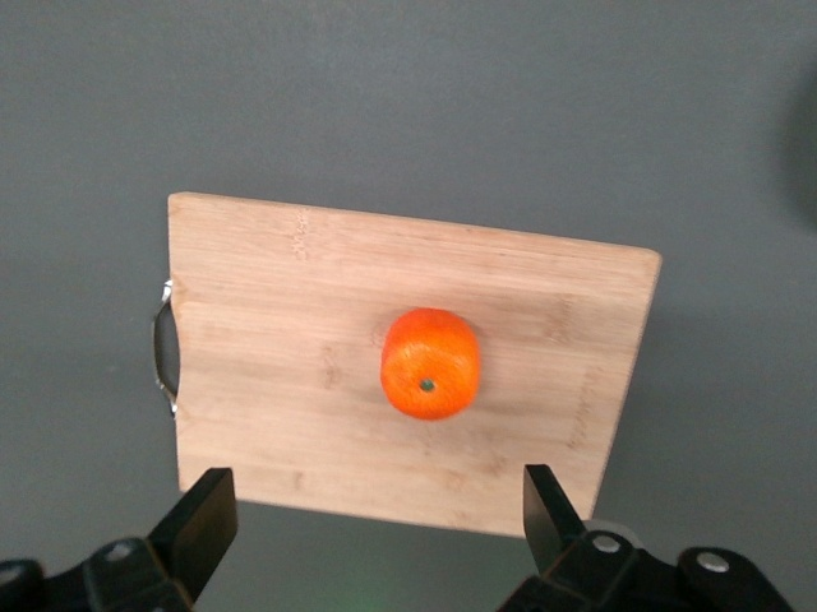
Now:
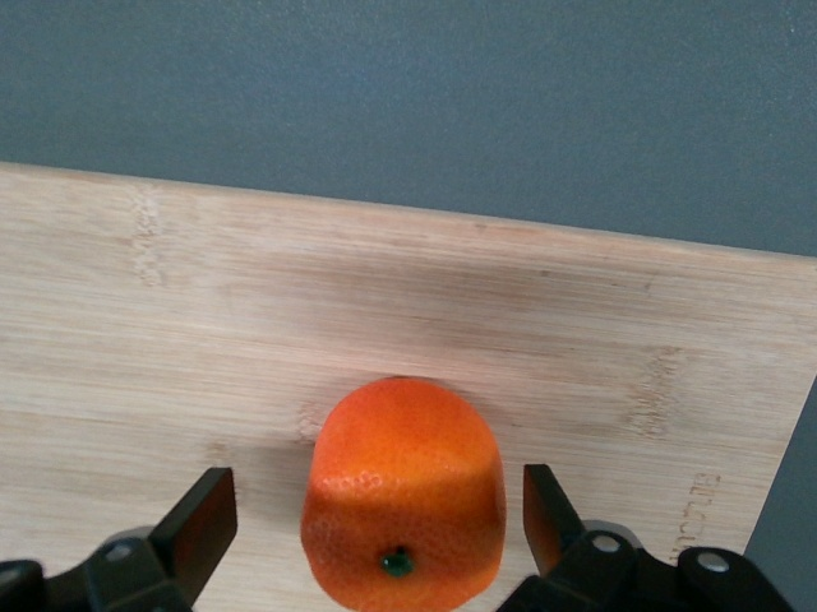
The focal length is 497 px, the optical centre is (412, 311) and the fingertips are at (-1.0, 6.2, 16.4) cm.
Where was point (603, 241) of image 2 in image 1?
[530, 238]
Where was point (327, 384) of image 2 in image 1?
[388, 313]
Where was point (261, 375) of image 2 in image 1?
[353, 308]
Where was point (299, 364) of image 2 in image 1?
[374, 301]
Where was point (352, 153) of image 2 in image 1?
[404, 193]
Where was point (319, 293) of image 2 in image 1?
[387, 264]
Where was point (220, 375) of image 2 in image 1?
[332, 308]
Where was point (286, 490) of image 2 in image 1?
[362, 374]
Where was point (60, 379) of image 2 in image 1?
[247, 309]
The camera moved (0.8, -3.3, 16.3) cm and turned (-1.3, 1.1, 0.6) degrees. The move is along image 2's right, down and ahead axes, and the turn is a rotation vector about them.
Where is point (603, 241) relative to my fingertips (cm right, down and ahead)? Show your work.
In image 1: (530, 238)
Lens distortion: small
Corrected for the turn = (530, 238) rotated by (1.3, -1.1, -0.6) degrees = (520, 226)
Disparity in x = 520 − 603 = -83 px
Pixels from centre = 520 − 412 = 108 px
Depth = (focal length × move right − pixels from centre × move ahead) ÷ disparity = (497 × 0.8 − 108 × 16.3) ÷ (-83) = (397.6 − 1760.4) ÷ (-83) = -1362.8 ÷ (-83) = 16.4 cm
Right of the camera = (x − centre x) × depth ÷ focal length = (603 − 412) × 16.4 ÷ 497 = 6.3 cm
Down from the camera = (y − centre y) × depth ÷ focal length = (241 − 311) × 16.4 ÷ 497 = -2.3 cm
From the fingertips = (right, down, depth) − fingertips = (6.3, -2.3, 16.4) − (-1.0, 6.2, 16.4) = (7.3, -8.5, 0.0) cm
Between the fingers? no
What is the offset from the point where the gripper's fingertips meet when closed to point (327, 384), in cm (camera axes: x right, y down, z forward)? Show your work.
In image 1: (388, 313)
Lens distortion: small
Corrected for the turn = (388, 313) rotated by (1.3, -1.1, -0.6) degrees = (378, 302)
Disparity in y = 302 − 384 = -82 px
Pixels from centre = 302 − 311 = -9 px
Depth = (focal length × move down − pixels from centre × move ahead) ÷ disparity = (497 × (-3.3) − (-9) × 16.3) ÷ (-82) = (-1640.1 − (-146.7)) ÷ (-82) = -1493.4 ÷ (-82) = 18.2 cm
Right of the camera = (x − centre x) × depth ÷ focal length = (327 − 412) × 18.2 ÷ 497 = -3.1 cm
Down from the camera = (y − centre y) × depth ÷ focal length = (384 − 311) × 18.2 ÷ 497 = 2.7 cm
From the fingertips = (right, down, depth) − fingertips = (-3.1, 2.7, 18.2) − (-1.0, 6.2, 16.4) = (-2.1, -3.5, 1.8) cm
Between the fingers? no
